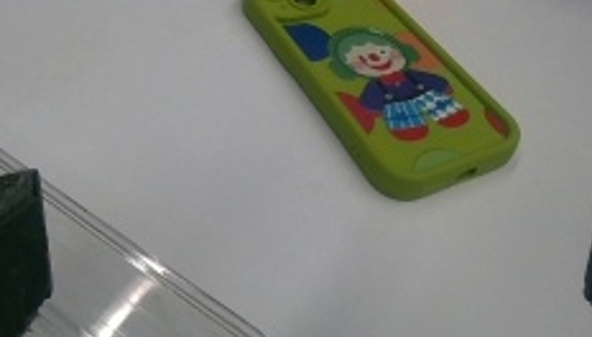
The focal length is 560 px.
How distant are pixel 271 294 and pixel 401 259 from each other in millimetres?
52

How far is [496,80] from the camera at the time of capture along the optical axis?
11.43 inches

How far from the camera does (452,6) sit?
32.9 centimetres

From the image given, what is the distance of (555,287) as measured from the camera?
215 millimetres

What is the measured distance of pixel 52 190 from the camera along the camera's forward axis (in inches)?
8.09

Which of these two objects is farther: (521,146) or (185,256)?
(521,146)

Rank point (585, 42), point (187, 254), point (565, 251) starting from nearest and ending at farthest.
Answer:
point (187, 254) → point (565, 251) → point (585, 42)

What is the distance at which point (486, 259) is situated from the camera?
218 mm

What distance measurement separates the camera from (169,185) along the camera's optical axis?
0.710 feet

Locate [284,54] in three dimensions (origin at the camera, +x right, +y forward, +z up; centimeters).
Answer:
(-0.6, 26.7, 5.5)

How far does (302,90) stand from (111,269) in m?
0.122

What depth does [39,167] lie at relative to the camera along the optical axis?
0.212 metres

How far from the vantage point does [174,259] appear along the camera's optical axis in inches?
7.75

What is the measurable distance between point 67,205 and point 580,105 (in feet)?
0.818

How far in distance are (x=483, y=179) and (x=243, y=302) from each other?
120mm

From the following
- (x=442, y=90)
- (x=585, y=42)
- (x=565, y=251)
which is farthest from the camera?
(x=585, y=42)

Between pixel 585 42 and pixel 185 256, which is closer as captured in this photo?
pixel 185 256

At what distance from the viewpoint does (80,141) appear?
22.4cm

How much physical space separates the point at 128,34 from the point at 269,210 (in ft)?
0.405

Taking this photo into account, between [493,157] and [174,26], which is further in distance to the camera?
[174,26]

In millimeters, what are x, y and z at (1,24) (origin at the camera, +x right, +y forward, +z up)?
(-145, 262, 71)

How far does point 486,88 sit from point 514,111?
0.061 feet

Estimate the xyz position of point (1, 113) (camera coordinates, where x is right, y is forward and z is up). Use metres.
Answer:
(-0.125, 0.227, 0.023)
